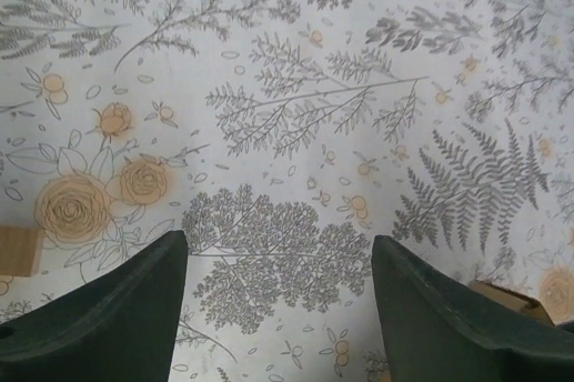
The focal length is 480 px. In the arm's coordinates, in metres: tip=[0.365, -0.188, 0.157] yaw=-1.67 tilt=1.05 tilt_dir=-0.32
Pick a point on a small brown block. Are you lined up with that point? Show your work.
Small brown block: at (10, 244)
Going straight down, the gripper lands at: (196, 246)
Error right in the picture ≈ -0.095 m
Error up in the picture ≈ 0.000 m
Picture right, in the arm's axes = (cos(yaw), sin(yaw)) = (cos(-1.67), sin(-1.67)) = (-0.099, -0.995)
Picture up, in the arm's axes = (-sin(yaw), cos(yaw)) = (0.995, -0.099)
Move = error right * picture right + error up * picture up = -0.095 * (-0.099, -0.995) + 0.000 * (0.995, -0.099) = (0.009, 0.095) m
New position = tip + move = (0.365, -0.188) + (0.009, 0.095) = (0.374, -0.093) m
Distance to move = sqrt(0.009^2 + 0.095^2) = 0.095 m
Lined up (within 0.02 m)? 0.095 >= 0.02, so no
